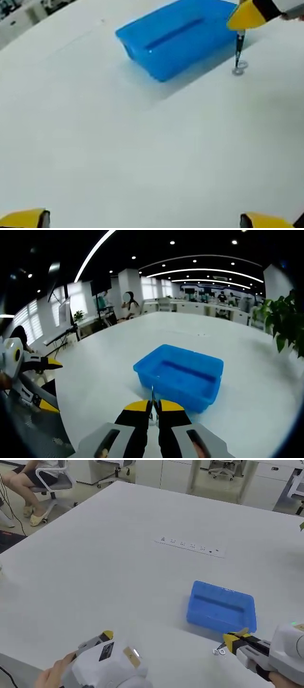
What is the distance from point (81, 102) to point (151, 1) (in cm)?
38.4

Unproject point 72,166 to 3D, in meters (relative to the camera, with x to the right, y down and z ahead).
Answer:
(-0.093, 0.062, 0.240)

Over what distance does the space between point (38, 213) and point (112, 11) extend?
604mm

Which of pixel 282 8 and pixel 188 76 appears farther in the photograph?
pixel 188 76

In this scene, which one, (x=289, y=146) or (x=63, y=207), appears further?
(x=63, y=207)

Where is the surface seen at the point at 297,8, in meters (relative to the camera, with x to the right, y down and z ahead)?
(0.130, -0.092, 0.147)

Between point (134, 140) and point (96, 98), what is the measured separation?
10.8 cm

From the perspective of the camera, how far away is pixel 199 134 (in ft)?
0.715

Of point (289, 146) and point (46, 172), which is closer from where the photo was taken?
point (289, 146)

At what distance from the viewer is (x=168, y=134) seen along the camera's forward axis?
0.231m

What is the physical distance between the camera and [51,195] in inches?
8.61

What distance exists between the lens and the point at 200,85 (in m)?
0.265

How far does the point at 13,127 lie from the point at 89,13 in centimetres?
48.9

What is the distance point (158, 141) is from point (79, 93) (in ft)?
0.577

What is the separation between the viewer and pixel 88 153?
246 mm

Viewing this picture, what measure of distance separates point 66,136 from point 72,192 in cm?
8.8

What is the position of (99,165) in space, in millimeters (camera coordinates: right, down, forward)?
(-57, 56, 230)

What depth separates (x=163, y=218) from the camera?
171mm

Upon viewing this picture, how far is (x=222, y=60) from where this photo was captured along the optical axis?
0.934 feet

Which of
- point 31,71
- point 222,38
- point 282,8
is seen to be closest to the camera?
point 282,8

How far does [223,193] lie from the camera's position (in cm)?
17.0

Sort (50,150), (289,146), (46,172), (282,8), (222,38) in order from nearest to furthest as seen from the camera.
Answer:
(282,8)
(289,146)
(46,172)
(50,150)
(222,38)

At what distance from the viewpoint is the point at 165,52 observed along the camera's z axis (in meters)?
0.259
